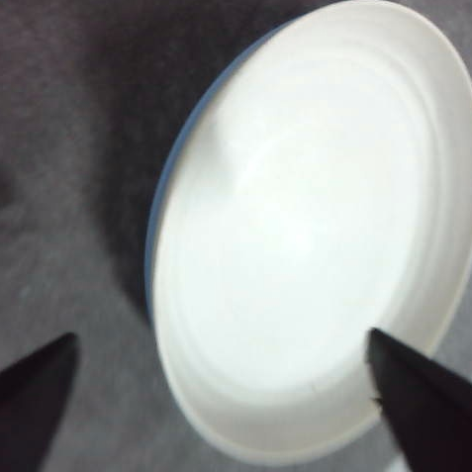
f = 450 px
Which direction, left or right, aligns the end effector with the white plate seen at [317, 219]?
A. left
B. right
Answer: B. right
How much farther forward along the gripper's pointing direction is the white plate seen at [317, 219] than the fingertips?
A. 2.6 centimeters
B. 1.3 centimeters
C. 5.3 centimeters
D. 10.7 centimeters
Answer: D. 10.7 centimeters
